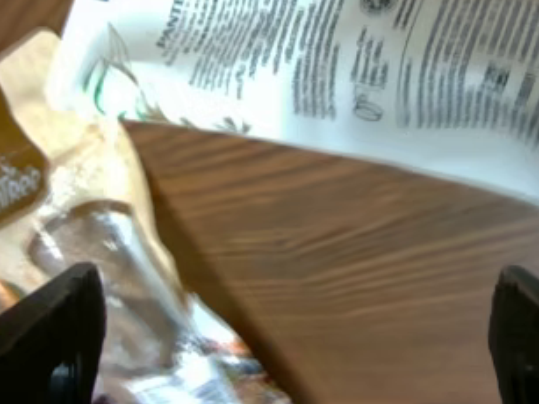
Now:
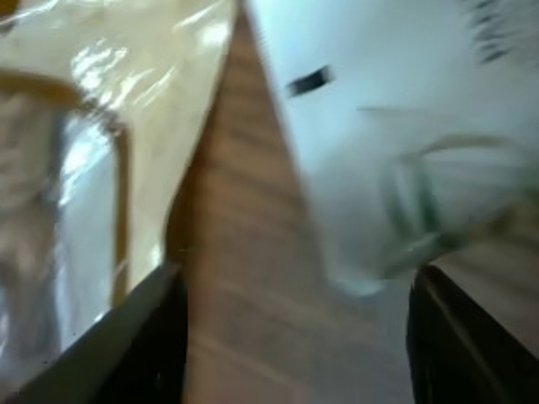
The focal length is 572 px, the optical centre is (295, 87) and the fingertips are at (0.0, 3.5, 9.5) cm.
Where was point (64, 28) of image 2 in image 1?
[71, 181]
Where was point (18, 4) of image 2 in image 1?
[49, 181]
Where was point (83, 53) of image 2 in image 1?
[84, 185]
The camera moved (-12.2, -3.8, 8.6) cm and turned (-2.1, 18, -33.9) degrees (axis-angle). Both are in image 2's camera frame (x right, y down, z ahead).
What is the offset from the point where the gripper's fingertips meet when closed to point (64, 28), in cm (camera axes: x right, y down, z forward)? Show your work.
In image 1: (71, 181)
Lens distortion: small
With the camera's turn undone = (71, 181) rotated by (2.1, -18, 33.9) degrees = (-176, -51)
Parallax in x = -176 - 64 = -240 px
Pixels from centre = -176 - 295 = -471 px
Depth = (focal length × move right - pixels from centre × move ahead) / parallax = (572 × (-12.2) - (-471) × 8.6) / (-240) = (-6978.4 - (-4050.6)) / (-240) = -2927.8 / (-240) = 12.2 cm
Right of the camera = (x - centre x) × depth / focal length = (64 - 295) × 12.2 / 572 = -4.9 cm
Down from the camera = (y - centre y) × depth / focal length = (28 - 87) × 12.2 / 572 = -1.3 cm
Offset = (right, down, depth) - fingertips = (-4.9, -1.3, 12.2) - (0.0, 3.5, 9.5) = (-4.9, -4.8, 2.7) cm
Between the fingers? no
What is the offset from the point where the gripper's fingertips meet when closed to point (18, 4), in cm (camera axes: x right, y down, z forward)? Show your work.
In image 1: (49, 181)
Lens distortion: small
With the camera's turn undone = (49, 181) rotated by (2.1, -18, 33.9) degrees = (-204, -68)
Parallax in x = -204 - 18 = -222 px
Pixels from centre = -204 - 295 = -499 px
Depth = (focal length × move right - pixels from centre × move ahead) / parallax = (572 × (-12.2) - (-499) × 8.6) / (-222) = (-6978.4 - (-4291.4)) / (-222) = -2687 / (-222) = 12.1 cm
Right of the camera = (x - centre x) × depth / focal length = (18 - 295) × 12.1 / 572 = -5.9 cm
Down from the camera = (y - centre y) × depth / focal length = (4 - 87) × 12.1 / 572 = -1.8 cm
Offset = (right, down, depth) - fingertips = (-5.9, -1.8, 12.1) - (0.0, 3.5, 9.5) = (-5.9, -5.3, 2.6) cm
Between the fingers? no
